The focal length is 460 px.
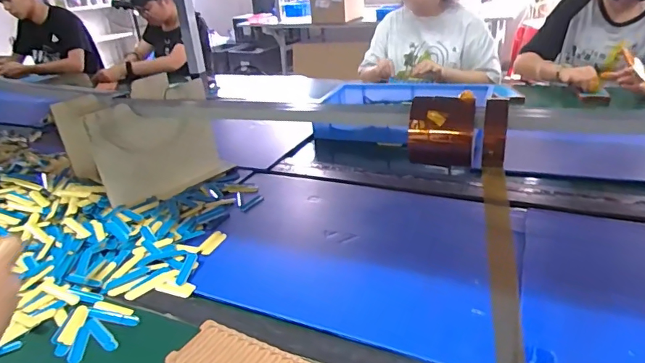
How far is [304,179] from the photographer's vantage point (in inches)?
39.66

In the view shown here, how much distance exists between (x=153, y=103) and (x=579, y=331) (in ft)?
2.611

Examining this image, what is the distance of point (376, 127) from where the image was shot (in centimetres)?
113.7

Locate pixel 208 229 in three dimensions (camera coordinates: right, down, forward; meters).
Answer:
(-0.203, 0.086, 0.831)

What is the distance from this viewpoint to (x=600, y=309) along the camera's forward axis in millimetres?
563

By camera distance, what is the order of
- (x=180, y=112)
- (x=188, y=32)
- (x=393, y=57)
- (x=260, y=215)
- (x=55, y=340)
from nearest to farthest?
(x=55, y=340), (x=260, y=215), (x=180, y=112), (x=188, y=32), (x=393, y=57)

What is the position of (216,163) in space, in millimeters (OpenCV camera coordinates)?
(-246, -41, 1083)

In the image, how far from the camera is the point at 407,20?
1848 mm

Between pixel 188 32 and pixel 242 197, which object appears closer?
pixel 242 197

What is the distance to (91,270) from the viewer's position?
0.749 meters

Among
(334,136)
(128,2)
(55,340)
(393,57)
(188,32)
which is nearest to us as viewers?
(55,340)

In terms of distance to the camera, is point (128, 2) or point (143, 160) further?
point (128, 2)

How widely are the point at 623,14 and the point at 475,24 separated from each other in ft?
1.512

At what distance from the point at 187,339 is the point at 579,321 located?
46.8 cm

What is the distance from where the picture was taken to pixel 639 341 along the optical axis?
50.4cm

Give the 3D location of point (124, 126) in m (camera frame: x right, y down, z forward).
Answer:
(-0.389, -0.108, 0.914)

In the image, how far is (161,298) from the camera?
66.2 centimetres

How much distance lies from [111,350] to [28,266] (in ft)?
1.047

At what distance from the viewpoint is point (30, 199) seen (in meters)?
0.964

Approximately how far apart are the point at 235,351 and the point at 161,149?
57.0 cm

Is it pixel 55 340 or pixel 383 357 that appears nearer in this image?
pixel 383 357

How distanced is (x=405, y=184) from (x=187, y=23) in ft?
3.738

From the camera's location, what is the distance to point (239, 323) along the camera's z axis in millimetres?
585
